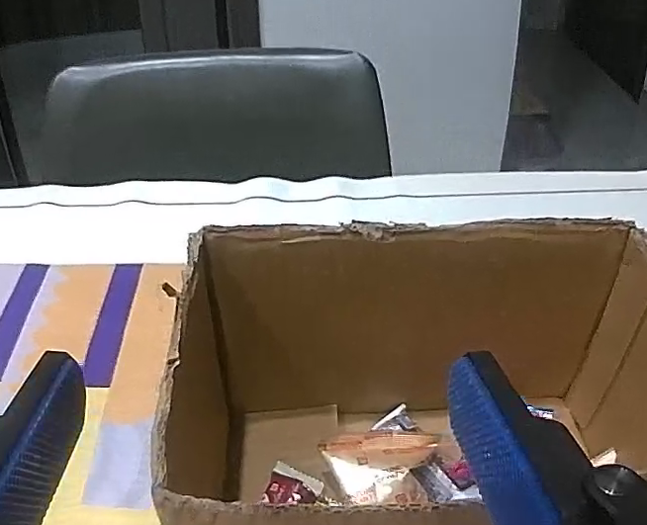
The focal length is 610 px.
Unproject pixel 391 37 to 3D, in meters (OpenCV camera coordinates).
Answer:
(0.153, -0.481, 1.244)

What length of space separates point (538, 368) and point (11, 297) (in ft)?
1.322

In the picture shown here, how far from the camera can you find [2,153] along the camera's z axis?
4.790 feet

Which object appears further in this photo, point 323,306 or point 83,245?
point 83,245

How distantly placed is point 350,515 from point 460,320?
0.167 meters

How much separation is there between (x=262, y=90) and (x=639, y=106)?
2.439 metres

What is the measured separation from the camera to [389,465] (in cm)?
30.1

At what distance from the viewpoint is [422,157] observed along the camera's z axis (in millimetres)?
1444

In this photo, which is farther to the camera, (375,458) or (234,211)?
(234,211)

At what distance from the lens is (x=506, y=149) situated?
1665 mm

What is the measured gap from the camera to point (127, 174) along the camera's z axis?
1.994 feet

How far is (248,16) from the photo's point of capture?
1.199 metres

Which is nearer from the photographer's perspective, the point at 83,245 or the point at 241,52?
the point at 83,245

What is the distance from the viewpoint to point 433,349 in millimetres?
335

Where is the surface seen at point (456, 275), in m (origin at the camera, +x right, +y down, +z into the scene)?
(0.067, 0.007, 0.300)

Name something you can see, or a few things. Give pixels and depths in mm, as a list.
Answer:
- orange-white packet (378, 455): 306 mm

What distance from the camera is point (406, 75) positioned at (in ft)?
4.281

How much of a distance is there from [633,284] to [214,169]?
0.438m
